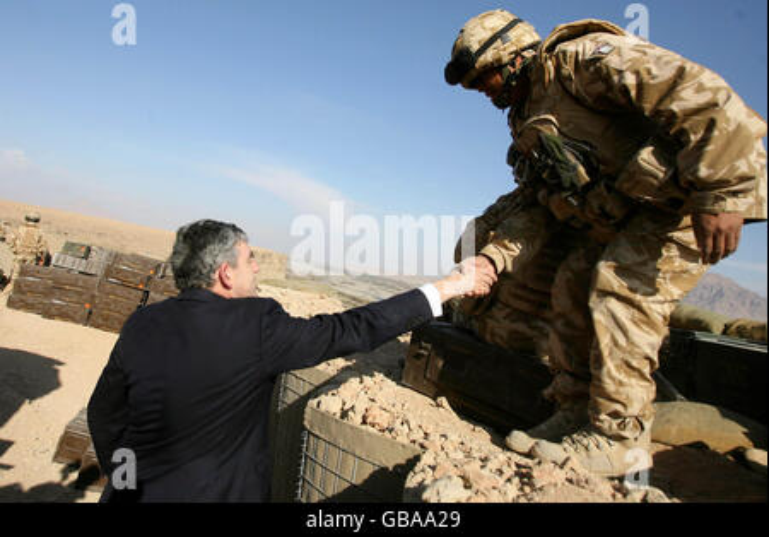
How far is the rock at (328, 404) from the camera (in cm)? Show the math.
Endpoints: (318, 405), (342, 405)
Real size ≈ 14.8 cm
Apparent size = 342 − 318 = 24 px
Focal length ≈ 440 px
Distance from the camera = focal length × real size ÷ apparent size = 440 × 14.8 ÷ 24 = 271.3 cm
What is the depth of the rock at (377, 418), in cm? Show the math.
Endpoints: (364, 411), (392, 424)
Real size ≈ 16.8 cm
Apparent size = √((392 − 364)² + (424 − 411)²) = 31 px
Distance from the camera = focal length × real size ÷ apparent size = 440 × 16.8 ÷ 31 = 238.5 cm
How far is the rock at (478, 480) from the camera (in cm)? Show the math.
Endpoints: (462, 477), (498, 481)
Real size ≈ 14.3 cm
Apparent size = √((498 − 462)² + (481 − 477)²) = 36 px
Distance from the camera = focal length × real size ÷ apparent size = 440 × 14.3 ÷ 36 = 174.8 cm
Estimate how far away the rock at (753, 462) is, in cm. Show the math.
Endpoints: (764, 448), (764, 476)
Real size ≈ 12.9 cm
Apparent size = 476 − 448 = 28 px
Distance from the camera = focal length × real size ÷ apparent size = 440 × 12.9 ÷ 28 = 202.7 cm
